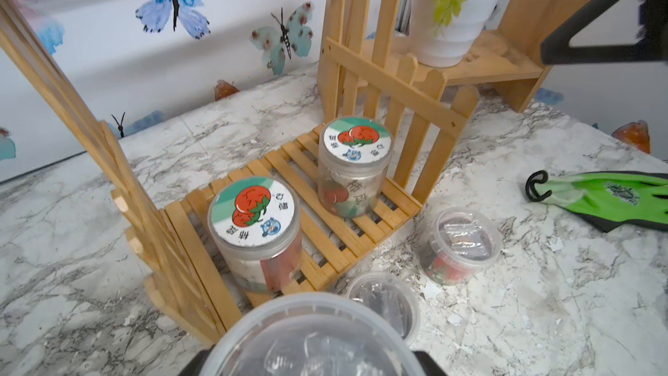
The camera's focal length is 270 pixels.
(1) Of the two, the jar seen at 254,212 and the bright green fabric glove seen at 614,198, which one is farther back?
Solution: bright green fabric glove
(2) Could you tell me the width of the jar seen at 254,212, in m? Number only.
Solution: 0.076
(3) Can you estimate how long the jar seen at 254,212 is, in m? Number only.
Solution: 0.109
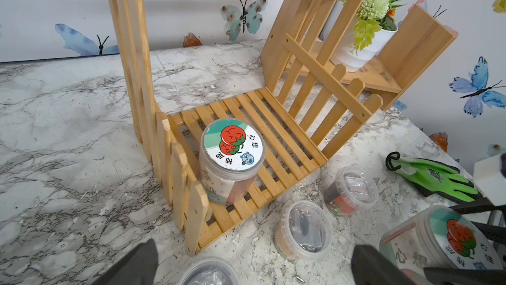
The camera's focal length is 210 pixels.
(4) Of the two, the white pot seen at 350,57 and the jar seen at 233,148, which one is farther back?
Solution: white pot
